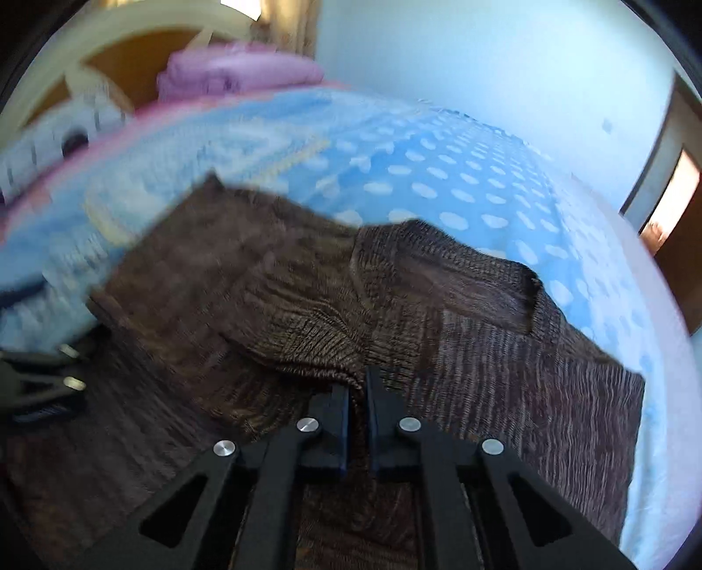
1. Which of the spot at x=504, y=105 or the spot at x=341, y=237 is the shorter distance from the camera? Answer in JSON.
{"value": "spot at x=341, y=237"}
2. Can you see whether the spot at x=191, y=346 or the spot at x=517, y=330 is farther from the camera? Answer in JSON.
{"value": "spot at x=517, y=330"}
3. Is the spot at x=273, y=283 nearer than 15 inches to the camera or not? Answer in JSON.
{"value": true}
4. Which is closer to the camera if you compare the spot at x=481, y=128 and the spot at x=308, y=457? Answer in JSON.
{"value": "spot at x=308, y=457"}
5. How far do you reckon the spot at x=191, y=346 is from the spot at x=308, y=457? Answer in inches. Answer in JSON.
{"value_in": 4.1}
